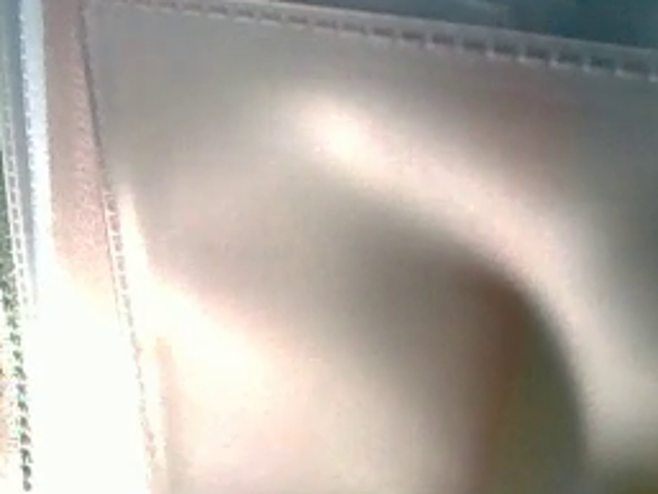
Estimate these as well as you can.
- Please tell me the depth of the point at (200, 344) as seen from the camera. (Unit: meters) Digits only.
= 0.110
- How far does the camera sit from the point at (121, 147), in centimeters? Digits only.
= 10.6
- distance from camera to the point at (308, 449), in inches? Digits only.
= 4.2
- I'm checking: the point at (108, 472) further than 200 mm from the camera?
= nope
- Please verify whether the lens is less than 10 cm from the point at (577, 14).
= yep
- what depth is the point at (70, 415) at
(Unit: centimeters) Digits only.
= 14.1
